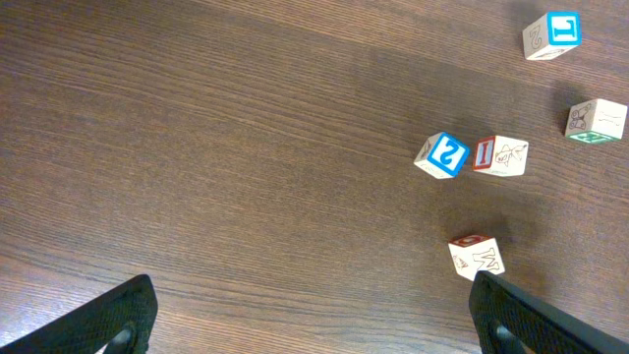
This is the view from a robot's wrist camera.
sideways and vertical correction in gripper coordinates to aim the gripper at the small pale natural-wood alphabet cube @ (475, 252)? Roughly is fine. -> Right 14 centimetres and down 10 centimetres
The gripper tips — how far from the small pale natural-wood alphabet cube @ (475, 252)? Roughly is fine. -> About 23 centimetres
